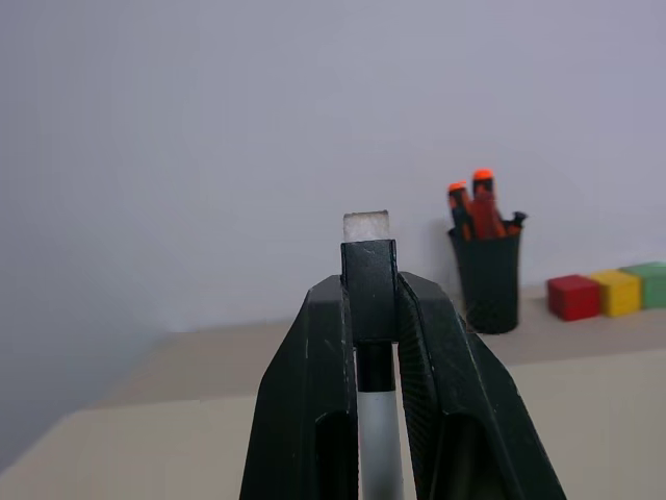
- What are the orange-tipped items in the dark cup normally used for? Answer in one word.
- Writing
- The surface at (x=282, y=350) — depth (cm)? Roughly is fine. Say it as you would aloud.
- seven centimetres
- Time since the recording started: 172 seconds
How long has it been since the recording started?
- It has been 172 seconds since the recording started.
- Estimate depth: the spot near (x=373, y=313). Measure in cm. Roughly is fine. Say it as you would aloud.
- ten centimetres
- Find the real distance, not the image one, between the spot near (x=373, y=313) and the surface at (x=613, y=266). Measure in cm. Roughly is fine. Say it as you would aloud.
- sixty-one centimetres
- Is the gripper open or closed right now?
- Closed on an object
- I'd like to know the distance between the surface at (x=96, y=353) and the surface at (x=282, y=350). Measure in cm. Roughly is fine. Say it as you would aloud.
- seventy-four centimetres
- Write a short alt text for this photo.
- A black gripper holds a slim object above a pale table, with a dark cup of pens and colored blocks in the background.
